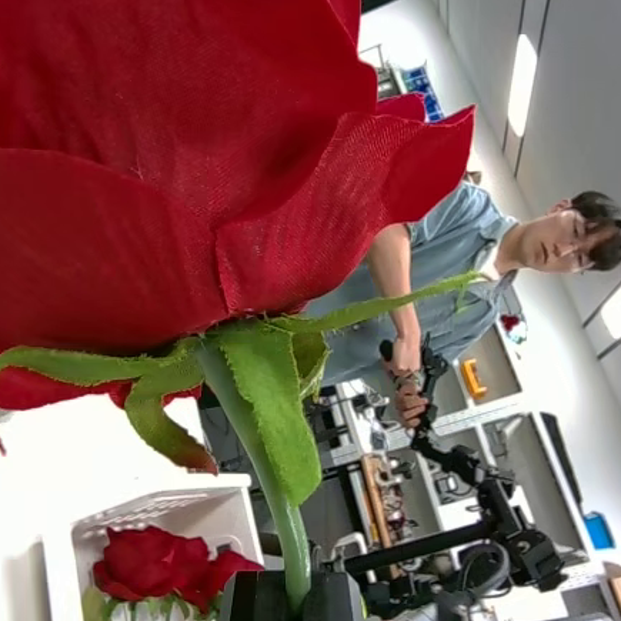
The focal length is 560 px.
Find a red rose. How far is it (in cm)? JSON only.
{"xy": [152, 560], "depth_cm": 53.6}
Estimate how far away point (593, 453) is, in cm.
499.5
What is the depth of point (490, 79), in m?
5.554
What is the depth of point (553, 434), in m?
5.110
